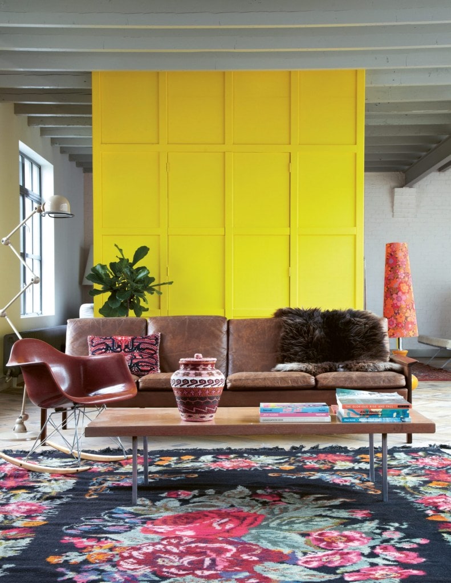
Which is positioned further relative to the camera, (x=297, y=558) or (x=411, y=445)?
(x=411, y=445)

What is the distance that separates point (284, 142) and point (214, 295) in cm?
186

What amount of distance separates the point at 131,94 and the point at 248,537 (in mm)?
5548

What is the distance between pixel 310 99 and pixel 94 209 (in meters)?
2.68

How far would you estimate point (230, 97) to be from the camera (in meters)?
6.78

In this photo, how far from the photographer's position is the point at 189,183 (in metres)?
6.78

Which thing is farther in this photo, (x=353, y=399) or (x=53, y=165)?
(x=53, y=165)

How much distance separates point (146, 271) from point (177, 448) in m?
2.50

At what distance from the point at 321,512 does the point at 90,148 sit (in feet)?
28.0

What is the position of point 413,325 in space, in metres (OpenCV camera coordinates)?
(2.19, 0.40, 7.16)

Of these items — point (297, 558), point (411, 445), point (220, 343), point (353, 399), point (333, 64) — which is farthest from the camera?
point (333, 64)

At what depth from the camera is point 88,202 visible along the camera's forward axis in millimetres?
11461

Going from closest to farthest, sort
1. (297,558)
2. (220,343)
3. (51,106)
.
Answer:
(297,558) → (220,343) → (51,106)

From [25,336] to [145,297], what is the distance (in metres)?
1.92

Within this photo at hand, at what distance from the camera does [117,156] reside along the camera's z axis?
6770mm

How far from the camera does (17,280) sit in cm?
779

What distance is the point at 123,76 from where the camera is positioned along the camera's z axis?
6773 millimetres

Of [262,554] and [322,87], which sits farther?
[322,87]

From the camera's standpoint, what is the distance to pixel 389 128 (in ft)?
29.5

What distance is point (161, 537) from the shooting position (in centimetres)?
236

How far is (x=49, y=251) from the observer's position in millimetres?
9258

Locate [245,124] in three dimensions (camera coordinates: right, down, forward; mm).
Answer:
(220, -1840, 6785)

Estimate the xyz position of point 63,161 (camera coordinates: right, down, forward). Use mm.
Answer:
(-2647, -2122, 10016)
